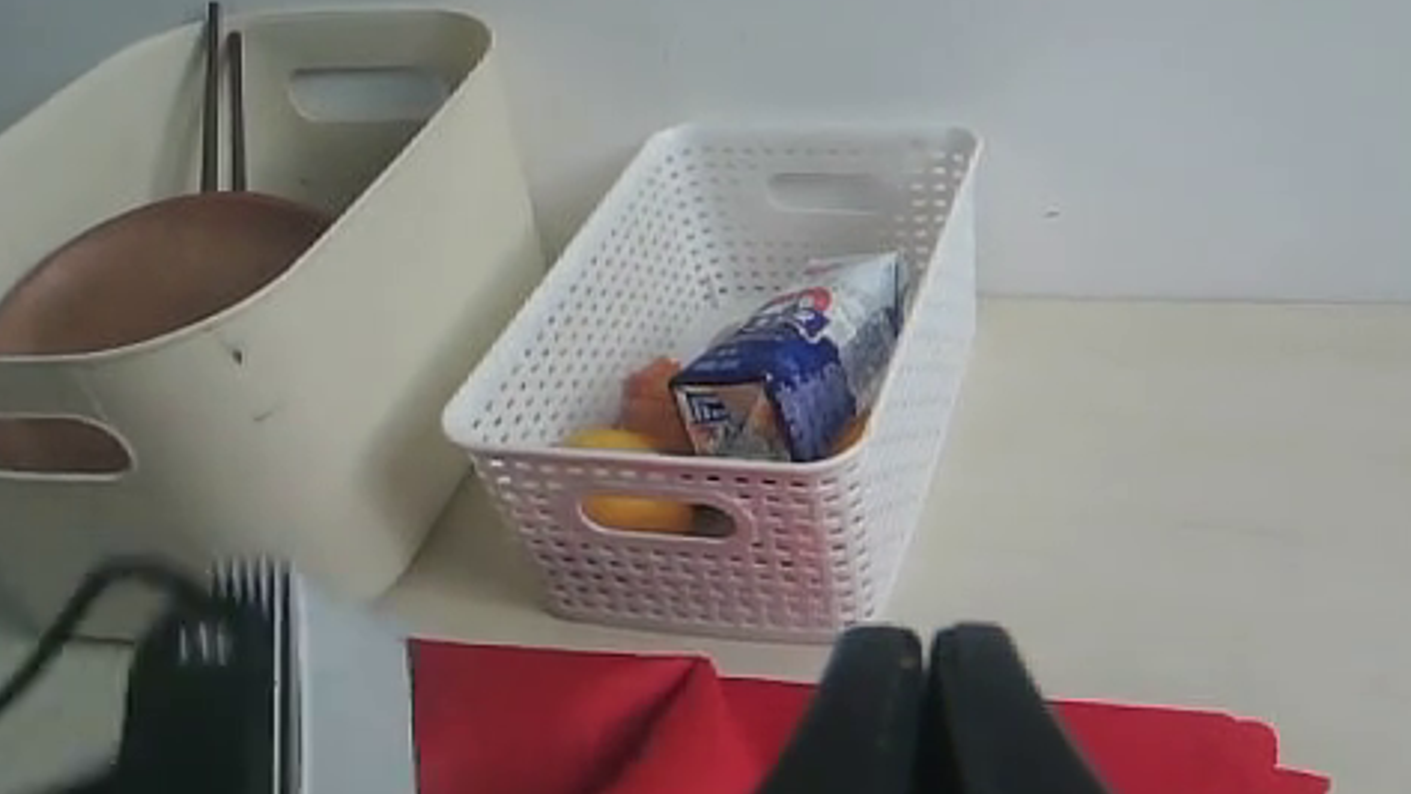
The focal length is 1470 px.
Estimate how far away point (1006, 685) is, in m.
0.104
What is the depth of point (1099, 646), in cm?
48.3
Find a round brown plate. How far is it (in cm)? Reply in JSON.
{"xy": [177, 261], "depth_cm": 57.2}
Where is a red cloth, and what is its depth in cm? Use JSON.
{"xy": [580, 777], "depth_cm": 45.4}
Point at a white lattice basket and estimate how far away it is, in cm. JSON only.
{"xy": [720, 216], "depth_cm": 65.2}
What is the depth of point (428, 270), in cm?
53.1
